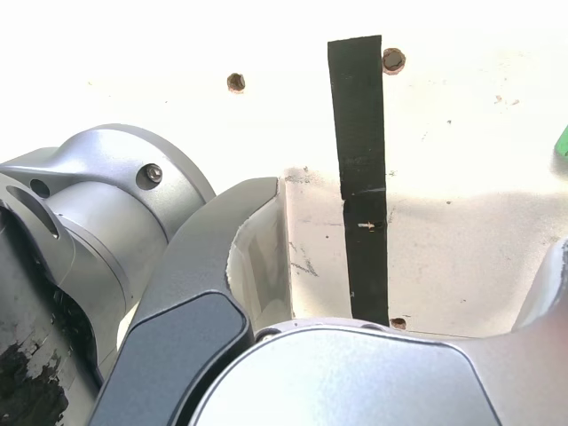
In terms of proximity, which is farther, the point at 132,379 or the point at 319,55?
the point at 319,55

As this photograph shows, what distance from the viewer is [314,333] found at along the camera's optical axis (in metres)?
0.061

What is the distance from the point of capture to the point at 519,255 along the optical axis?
15.2 cm

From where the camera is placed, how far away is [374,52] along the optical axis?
0.422 ft

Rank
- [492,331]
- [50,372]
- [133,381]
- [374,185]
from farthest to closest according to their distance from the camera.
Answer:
[492,331]
[374,185]
[50,372]
[133,381]

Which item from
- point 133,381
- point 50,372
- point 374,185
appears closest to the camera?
point 133,381

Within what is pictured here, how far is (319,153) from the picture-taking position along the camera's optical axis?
6.09 inches

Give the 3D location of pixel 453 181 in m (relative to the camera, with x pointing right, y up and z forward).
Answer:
(0.072, 0.013, 0.144)

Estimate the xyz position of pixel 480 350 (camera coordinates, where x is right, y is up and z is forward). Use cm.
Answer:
(3.3, -2.2, 5.6)

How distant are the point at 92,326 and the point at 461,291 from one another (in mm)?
166

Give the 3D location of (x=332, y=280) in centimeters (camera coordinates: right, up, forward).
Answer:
(2.8, -3.6, 18.9)

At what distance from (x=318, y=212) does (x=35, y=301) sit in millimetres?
118

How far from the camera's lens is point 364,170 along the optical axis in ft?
0.502

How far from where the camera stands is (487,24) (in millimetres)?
115

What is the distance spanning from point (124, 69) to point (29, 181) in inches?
2.99

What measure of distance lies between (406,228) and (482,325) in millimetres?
69

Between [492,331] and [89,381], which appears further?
[492,331]

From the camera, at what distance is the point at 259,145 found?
0.161m

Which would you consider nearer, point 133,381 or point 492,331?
point 133,381

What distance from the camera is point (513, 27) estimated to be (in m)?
0.114

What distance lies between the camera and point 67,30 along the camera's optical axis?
15.9 cm

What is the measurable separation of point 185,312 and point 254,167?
0.345 ft

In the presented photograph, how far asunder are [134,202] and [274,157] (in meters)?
0.070
